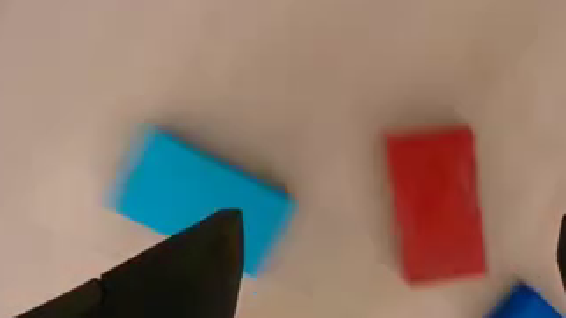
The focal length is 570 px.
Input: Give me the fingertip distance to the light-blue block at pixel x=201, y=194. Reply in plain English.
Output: The light-blue block at pixel x=201, y=194 lies roughly 0.128 m from the fingertips.
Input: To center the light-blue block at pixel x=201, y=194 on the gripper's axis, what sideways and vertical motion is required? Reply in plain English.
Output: The in-plane displacement from the gripper axis to the light-blue block at pixel x=201, y=194 amounts to 0.066 m to the left and 0.041 m down.
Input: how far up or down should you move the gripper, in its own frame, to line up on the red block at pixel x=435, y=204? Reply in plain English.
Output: The gripper's vertical error to the red block at pixel x=435, y=204, expressed in its own frame, is 0.050 m down.
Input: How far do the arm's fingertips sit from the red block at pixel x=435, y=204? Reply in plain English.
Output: The gap from the gripper tips to the red block at pixel x=435, y=204 is around 0.126 m.
